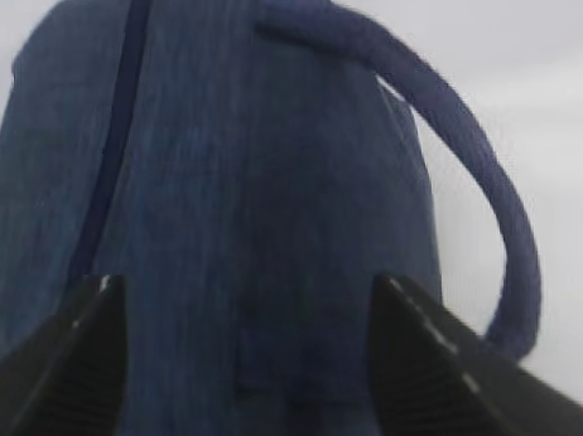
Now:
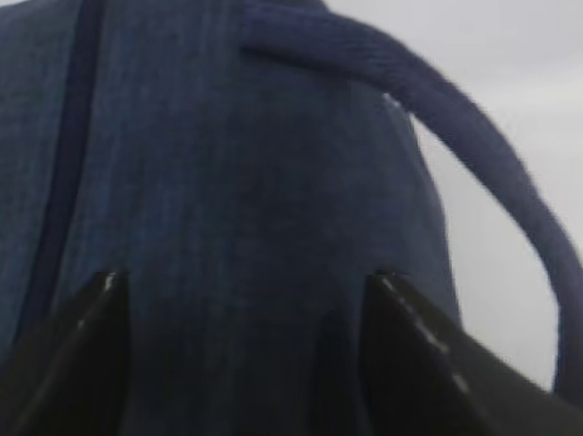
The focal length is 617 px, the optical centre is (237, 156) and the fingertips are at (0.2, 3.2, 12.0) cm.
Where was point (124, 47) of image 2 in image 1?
[166, 29]
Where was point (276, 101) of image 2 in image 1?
[283, 77]
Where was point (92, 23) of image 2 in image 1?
[142, 9]
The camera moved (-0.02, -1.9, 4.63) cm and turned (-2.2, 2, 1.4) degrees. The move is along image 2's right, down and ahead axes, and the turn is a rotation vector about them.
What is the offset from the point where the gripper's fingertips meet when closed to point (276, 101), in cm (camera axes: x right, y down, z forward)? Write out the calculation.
Match in image 1: (283, 77)
Lens distortion: small
With the camera's turn undone = (283, 77) rotated by (2.2, -2, -1.4) degrees = (259, 52)
Disparity in y = 52 − 101 = -49 px
Pixels from centre = 52 − 156 = -104 px
Depth = (focal length × move down − pixels from centre × move ahead) ÷ disparity = (617 × (-1.9) − (-104) × 4.63) ÷ (-49) = (-1172.3 − (-481.52)) ÷ (-49) = -690.78 ÷ (-49) = 14.1 cm
Right of the camera = (x − centre x) × depth ÷ focal length = (276 − 237) × 14.1 ÷ 617 = 0.9 cm
Down from the camera = (y − centre y) × depth ÷ focal length = (101 − 156) × 14.1 ÷ 617 = -1.3 cm
From the fingertips = (right, down, depth) − fingertips = (0.9, -1.3, 14.1) − (0.2, 3.2, 12.0) = (0.7, -4.5, 2.1) cm
Between the fingers? no
